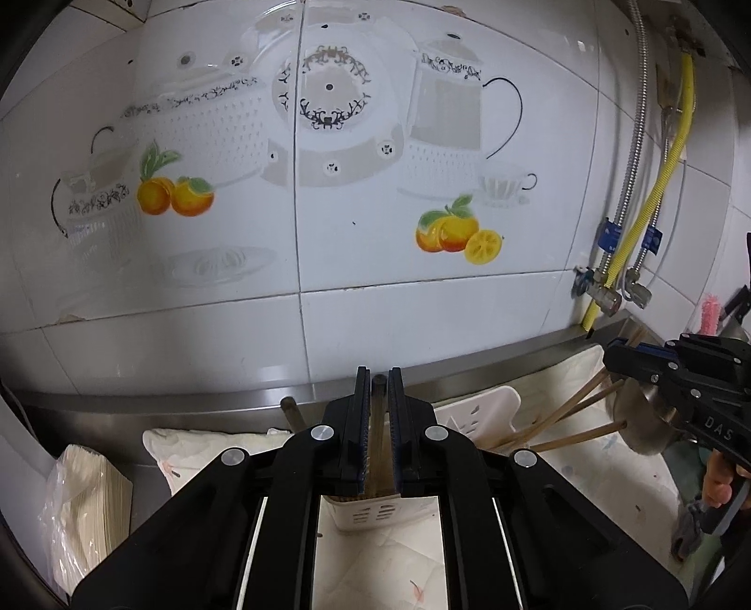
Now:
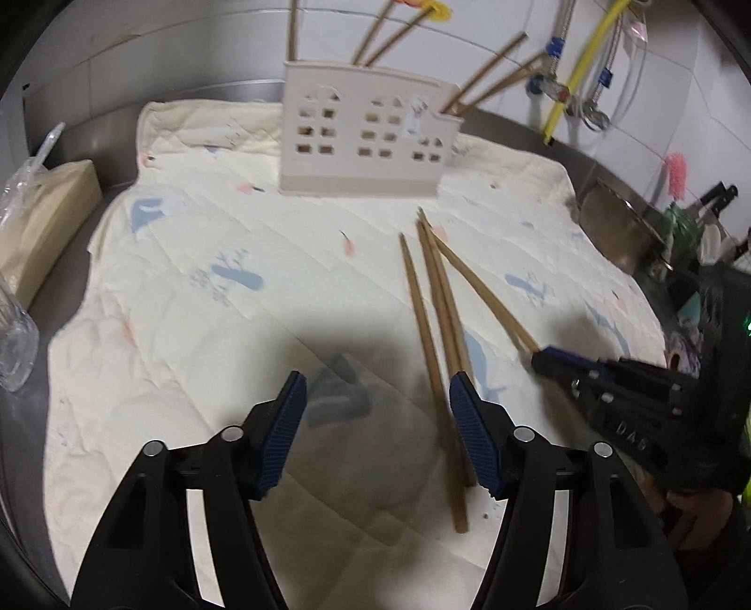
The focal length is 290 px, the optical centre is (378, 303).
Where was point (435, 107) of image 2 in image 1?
hidden
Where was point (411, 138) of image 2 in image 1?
hidden
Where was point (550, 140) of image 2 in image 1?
[589, 332]
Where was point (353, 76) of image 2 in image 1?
hidden
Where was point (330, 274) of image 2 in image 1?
out of view
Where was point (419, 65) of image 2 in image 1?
[461, 328]
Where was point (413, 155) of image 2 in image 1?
hidden
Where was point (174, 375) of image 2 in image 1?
out of view
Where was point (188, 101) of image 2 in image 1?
[195, 435]
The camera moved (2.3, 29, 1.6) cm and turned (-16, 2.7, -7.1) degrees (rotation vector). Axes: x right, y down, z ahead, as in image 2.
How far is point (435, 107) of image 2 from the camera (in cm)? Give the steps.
In image 1: hidden, so can't triangulate
Estimated depth ~ 24.1 cm
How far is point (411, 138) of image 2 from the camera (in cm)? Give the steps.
In image 1: hidden, so can't triangulate
Estimated depth ~ 26.6 cm
